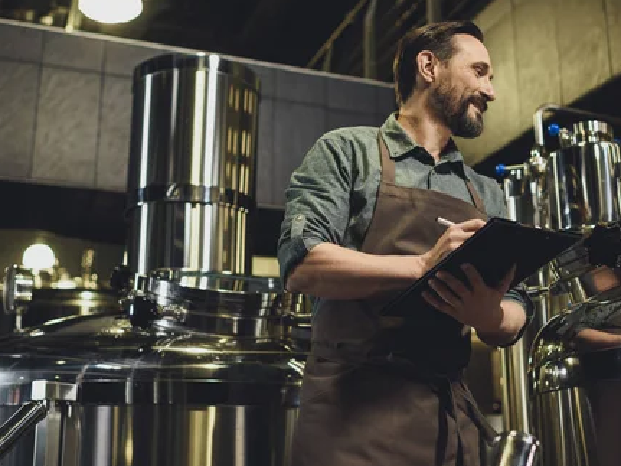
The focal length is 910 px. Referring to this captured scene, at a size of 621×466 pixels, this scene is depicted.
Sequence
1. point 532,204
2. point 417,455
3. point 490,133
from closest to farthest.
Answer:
point 417,455 → point 532,204 → point 490,133

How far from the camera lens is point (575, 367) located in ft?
6.90

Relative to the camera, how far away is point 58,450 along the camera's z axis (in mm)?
2810

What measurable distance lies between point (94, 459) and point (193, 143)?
6.12 ft

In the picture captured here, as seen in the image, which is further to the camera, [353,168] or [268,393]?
[268,393]

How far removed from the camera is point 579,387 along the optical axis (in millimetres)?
2072

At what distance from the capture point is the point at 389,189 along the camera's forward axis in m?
1.78

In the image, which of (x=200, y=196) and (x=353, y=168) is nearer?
(x=353, y=168)

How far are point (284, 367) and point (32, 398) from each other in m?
0.81

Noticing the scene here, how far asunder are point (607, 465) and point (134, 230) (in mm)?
2824

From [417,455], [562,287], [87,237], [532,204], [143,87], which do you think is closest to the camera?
[417,455]

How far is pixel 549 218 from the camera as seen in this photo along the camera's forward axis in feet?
11.0

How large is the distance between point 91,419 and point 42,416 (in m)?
0.58

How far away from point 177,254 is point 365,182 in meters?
2.49

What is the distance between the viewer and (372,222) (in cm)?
176

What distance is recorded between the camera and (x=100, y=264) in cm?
787

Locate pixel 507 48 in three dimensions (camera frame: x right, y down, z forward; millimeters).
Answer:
(1224, -1144, 5613)

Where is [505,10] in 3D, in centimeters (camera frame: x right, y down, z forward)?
(122, -139, 567)

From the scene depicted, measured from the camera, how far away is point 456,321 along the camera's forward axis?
1.71m

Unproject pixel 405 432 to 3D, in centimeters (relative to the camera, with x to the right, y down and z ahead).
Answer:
(17, 36, 163)

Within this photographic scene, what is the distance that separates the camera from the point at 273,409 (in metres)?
2.99

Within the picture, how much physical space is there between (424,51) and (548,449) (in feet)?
3.29

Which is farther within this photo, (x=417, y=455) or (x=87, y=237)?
(x=87, y=237)
